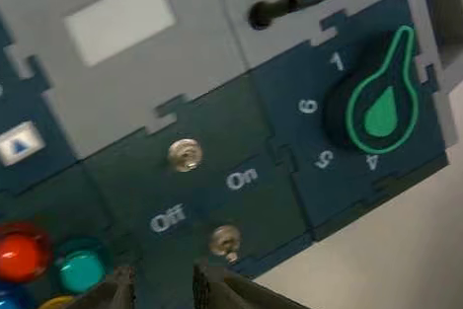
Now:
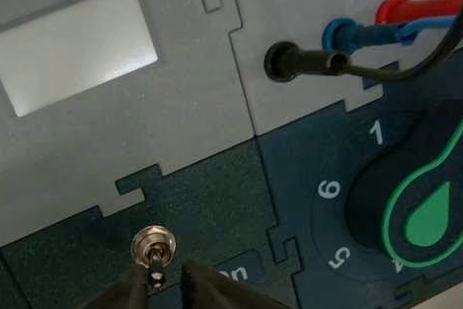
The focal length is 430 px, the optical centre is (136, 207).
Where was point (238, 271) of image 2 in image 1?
[249, 173]
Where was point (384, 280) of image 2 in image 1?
[363, 177]
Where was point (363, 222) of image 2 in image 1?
[335, 125]
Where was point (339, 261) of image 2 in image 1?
[324, 162]
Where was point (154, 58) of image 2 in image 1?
[174, 21]
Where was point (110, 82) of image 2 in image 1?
[146, 39]
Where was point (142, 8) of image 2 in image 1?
out of view
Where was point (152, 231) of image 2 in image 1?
[184, 142]
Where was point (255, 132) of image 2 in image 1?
[248, 67]
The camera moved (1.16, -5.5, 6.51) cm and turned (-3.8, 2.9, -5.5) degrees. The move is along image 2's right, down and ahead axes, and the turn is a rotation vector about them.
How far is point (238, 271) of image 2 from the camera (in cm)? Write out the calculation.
Match in image 1: (249, 173)
Lens distortion: small
Corrected for the turn = (249, 173) rotated by (3.8, -2.9, 5.5) degrees = (231, 155)
Parallax in y = 155 - 271 = -116 px
Pixels from centre = 155 - 207 = -52 px
Depth = (focal length * move down - pixels from centre * move ahead) / parallax = (430 * (-5.5) - (-52) * 6.51) / (-116) = (-2365 - (-338.52)) / (-116) = -2026.48 / (-116) = 17.5 cm
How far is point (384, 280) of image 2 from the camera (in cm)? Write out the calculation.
Match in image 1: (363, 177)
Lens distortion: small
Corrected for the turn = (363, 177) rotated by (3.8, -2.9, 5.5) degrees = (340, 170)
Parallax in y = 170 - 280 = -110 px
Pixels from centre = 170 - 207 = -37 px
Depth = (focal length * move down - pixels from centre * move ahead) / parallax = (430 * (-5.5) - (-37) * 6.51) / (-110) = (-2365 - (-240.87)) / (-110) = -2124.13 / (-110) = 19.3 cm
